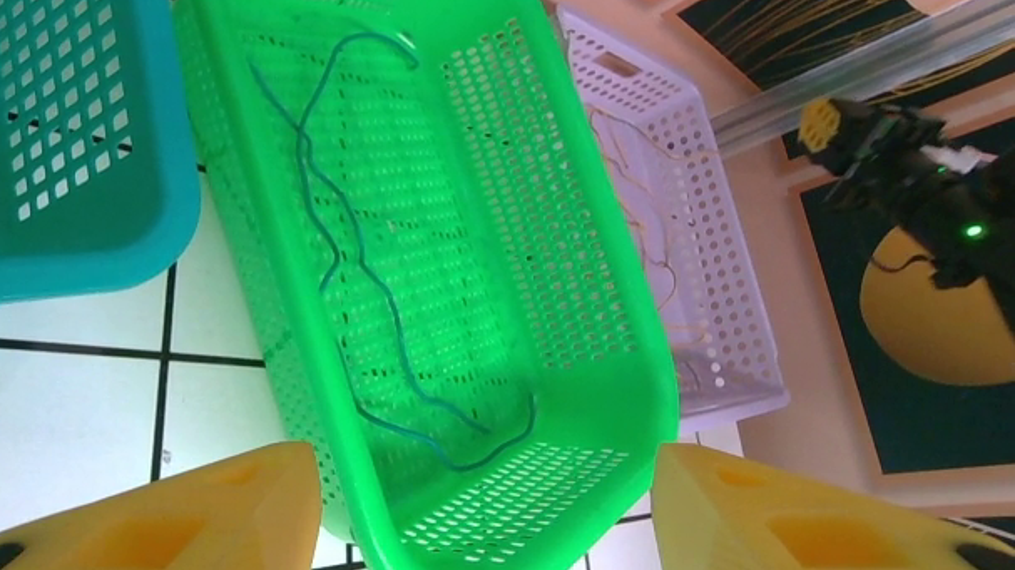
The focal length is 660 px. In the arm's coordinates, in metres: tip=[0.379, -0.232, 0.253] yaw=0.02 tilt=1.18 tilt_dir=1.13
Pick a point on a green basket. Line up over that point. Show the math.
Green basket: pixel (589, 246)
Where the gripper would land: (0, 550)
Gap right in the image: about 0.267 m
Gap up in the image: about 0.198 m
Image right, in the arm's axes = (cos(yaw), sin(yaw)) = (cos(0.02), sin(0.02)) = (1.000, 0.020)
Image up, in the arm's axes = (-sin(yaw), cos(yaw)) = (-0.020, 1.000)
Move = gap right * image right + gap up * image up = 0.267 * (1.000, 0.020) + 0.198 * (-0.020, 1.000) = (0.263, 0.203) m
Goal = tip + move = (0.379, -0.232) + (0.263, 0.203) = (0.642, -0.029) m
Length of the move = sqrt(0.263^2 + 0.203^2) = 0.332 m
Lined up before the move (within 0.02 m)? 0.332 >= 0.02, so no
